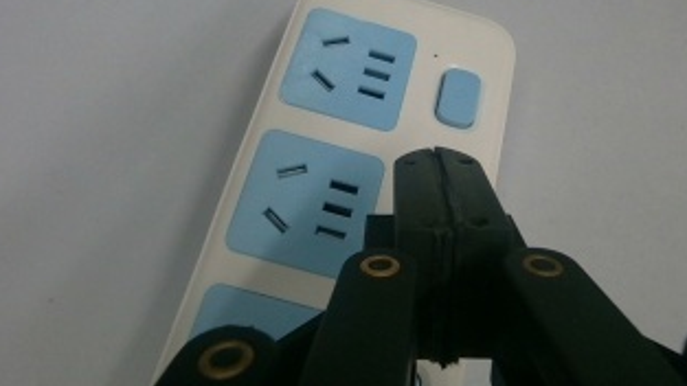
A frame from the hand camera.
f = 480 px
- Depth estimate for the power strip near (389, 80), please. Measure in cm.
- 14.0 centimeters or so.
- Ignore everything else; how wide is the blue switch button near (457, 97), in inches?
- Approximately 0.4 inches.
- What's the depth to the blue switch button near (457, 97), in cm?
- The depth is 14.0 centimeters.
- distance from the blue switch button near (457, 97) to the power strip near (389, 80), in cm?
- Just about 2.1 centimeters.
